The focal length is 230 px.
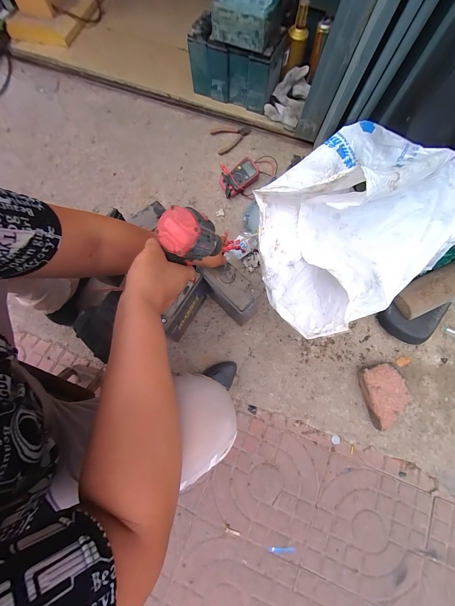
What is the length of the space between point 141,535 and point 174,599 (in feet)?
2.296

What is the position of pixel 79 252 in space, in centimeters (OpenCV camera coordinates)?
(-19.9, -6.5, 32.6)

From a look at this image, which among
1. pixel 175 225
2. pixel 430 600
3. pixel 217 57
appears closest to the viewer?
pixel 175 225

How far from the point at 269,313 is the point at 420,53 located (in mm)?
670

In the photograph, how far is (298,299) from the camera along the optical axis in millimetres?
447

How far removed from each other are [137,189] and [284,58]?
28.11 inches

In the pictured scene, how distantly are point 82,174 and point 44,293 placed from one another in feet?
1.946

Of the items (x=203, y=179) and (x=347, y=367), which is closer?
(x=347, y=367)

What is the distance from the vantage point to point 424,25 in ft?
1.640

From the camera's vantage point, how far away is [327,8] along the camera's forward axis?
0.791 m

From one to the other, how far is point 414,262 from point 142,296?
51.9 centimetres

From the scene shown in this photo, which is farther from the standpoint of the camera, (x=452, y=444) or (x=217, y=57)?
(x=217, y=57)

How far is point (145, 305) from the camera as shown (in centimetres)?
25.8

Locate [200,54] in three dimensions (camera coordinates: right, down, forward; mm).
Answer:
(-92, -840, 868)

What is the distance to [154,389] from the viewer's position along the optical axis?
8.61 inches

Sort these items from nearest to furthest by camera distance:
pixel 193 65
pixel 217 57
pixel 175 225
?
pixel 175 225
pixel 217 57
pixel 193 65

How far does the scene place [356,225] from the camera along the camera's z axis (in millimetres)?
491

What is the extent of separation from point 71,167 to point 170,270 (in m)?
0.970

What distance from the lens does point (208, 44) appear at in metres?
0.825

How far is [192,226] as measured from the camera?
0.300 metres

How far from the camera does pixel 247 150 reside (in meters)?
0.899

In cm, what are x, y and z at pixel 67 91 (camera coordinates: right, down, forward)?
(-63.6, -83.4, 101.7)

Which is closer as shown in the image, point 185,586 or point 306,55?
point 185,586
